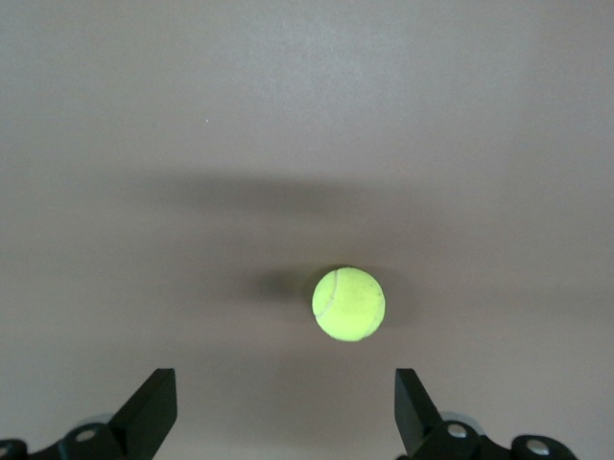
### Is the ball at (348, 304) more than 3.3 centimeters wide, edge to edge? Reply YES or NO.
YES

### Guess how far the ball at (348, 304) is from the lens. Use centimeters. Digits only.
31.8

